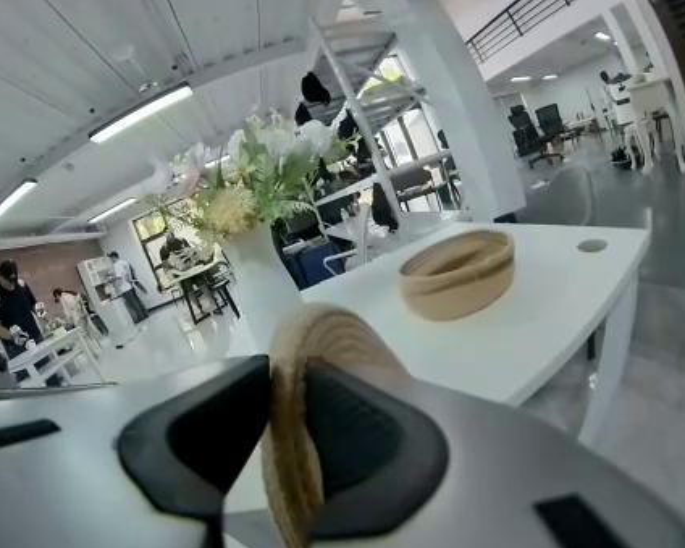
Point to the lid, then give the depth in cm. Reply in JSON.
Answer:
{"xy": [320, 333], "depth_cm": 12.4}

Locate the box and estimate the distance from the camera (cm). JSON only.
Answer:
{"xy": [458, 274], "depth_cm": 36.9}

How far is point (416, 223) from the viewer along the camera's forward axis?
1764 mm

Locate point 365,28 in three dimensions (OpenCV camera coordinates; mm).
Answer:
(221, -1423, 1041)

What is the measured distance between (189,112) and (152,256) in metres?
2.955

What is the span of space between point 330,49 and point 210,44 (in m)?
1.644

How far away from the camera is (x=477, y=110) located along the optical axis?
3.375ft

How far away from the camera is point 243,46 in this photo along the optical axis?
1.744m

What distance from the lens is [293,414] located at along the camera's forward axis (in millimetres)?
109

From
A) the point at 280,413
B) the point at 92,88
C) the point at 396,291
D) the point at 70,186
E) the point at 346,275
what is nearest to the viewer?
the point at 280,413

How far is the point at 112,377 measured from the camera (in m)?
2.149

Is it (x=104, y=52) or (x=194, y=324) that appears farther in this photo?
(x=194, y=324)

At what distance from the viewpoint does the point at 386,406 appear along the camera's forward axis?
0.078 meters

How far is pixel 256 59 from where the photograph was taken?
6.301 feet

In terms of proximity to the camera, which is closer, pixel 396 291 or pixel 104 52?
pixel 396 291

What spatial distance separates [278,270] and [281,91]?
409.3cm

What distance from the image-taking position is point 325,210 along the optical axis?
10.190ft

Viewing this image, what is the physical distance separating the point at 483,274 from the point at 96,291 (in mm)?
6285

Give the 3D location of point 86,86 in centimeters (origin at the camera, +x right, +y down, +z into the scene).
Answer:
(-225.5, -166.8, 103.2)
